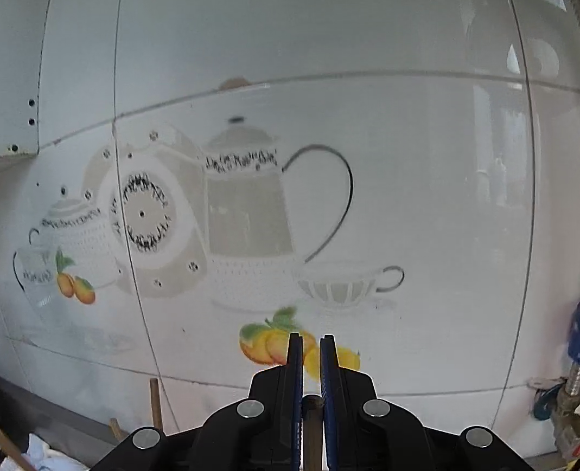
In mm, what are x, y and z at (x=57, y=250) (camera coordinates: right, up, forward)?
(-255, -11, 301)

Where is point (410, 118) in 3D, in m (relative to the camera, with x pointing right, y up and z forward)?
(0.080, 0.080, 0.204)

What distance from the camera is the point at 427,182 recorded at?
0.211 meters

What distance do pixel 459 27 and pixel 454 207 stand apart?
133 millimetres

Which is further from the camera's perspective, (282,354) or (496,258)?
(282,354)

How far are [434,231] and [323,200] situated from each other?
81 mm

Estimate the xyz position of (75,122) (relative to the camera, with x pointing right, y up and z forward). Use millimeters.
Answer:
(-209, 113, 264)

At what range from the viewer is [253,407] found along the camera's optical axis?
7.4 centimetres

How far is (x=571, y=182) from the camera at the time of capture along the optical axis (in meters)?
0.182

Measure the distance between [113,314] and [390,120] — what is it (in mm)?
305

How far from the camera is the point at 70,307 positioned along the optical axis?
0.313 metres

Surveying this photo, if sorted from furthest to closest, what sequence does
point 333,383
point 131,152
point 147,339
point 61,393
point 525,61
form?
point 61,393, point 147,339, point 131,152, point 525,61, point 333,383

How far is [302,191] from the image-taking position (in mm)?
231

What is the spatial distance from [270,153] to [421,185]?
0.348 ft

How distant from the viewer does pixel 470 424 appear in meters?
0.239

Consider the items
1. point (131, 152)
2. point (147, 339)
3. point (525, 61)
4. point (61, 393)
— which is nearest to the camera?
point (525, 61)

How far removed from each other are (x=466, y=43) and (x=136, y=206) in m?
0.287

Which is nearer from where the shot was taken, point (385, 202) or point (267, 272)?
point (385, 202)

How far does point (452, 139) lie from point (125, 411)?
0.440 meters

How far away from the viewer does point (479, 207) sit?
20.5 cm

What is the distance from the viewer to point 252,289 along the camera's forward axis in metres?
0.255

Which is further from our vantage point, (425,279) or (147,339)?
(147,339)

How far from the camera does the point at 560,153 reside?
180 mm
